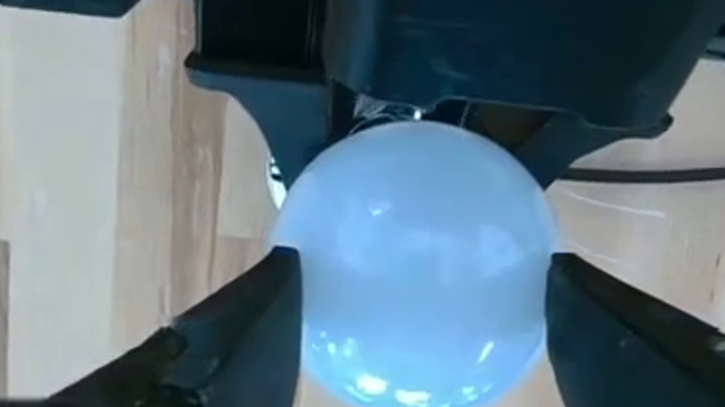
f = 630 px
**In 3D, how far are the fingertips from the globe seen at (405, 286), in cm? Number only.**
0.5

